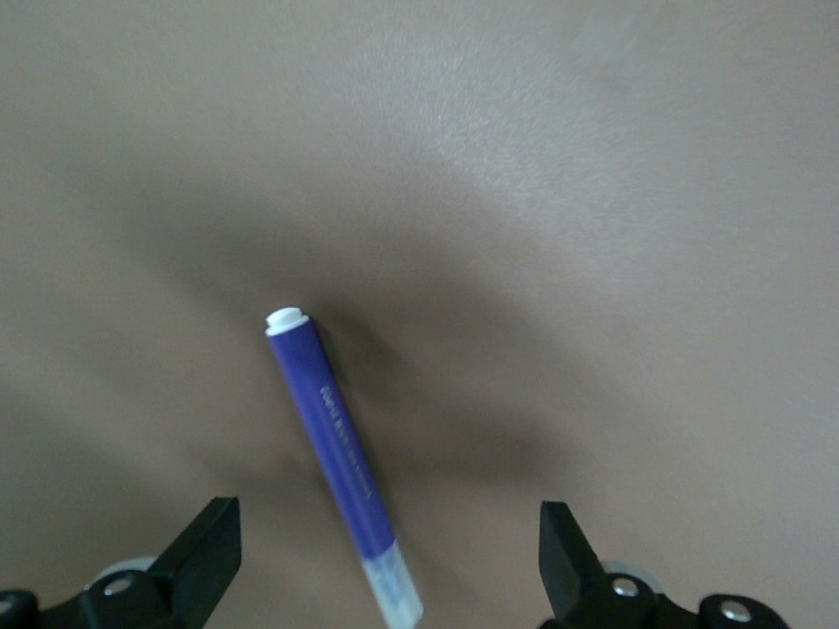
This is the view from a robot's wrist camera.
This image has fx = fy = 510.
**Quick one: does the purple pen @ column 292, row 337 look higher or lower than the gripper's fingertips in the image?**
higher

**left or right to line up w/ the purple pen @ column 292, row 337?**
left

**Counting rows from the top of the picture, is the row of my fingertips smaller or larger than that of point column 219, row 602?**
smaller

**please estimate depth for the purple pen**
roughly 17.4cm

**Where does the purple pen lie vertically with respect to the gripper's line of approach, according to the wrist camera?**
5.5cm up

